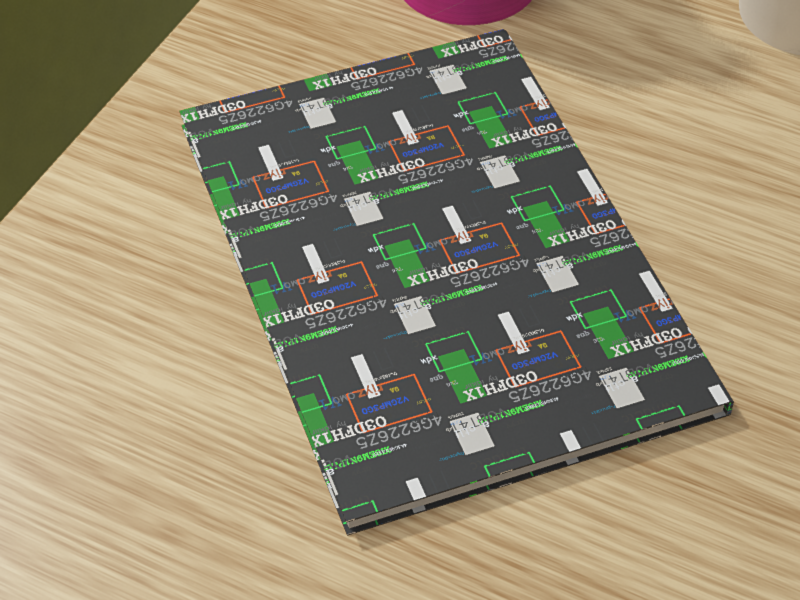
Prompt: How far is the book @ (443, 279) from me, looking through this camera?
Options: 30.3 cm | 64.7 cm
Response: 64.7 cm

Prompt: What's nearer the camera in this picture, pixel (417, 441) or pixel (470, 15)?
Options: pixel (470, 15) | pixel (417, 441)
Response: pixel (417, 441)

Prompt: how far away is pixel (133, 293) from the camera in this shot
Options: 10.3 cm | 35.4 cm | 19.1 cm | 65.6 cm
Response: 65.6 cm

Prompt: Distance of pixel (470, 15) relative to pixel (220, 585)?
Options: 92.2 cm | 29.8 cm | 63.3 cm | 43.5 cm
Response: 29.8 cm

